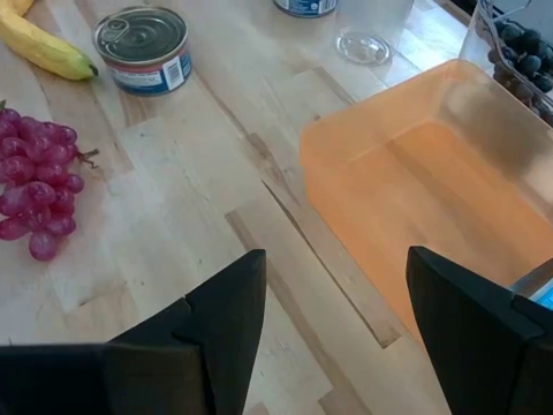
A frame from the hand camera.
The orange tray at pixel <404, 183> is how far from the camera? 332 mm
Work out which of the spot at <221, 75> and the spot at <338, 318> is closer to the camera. The spot at <338, 318>
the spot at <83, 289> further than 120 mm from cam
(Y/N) Y
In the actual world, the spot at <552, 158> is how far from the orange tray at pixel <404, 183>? 119 mm
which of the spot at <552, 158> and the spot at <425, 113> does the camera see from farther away The spot at <425, 113>
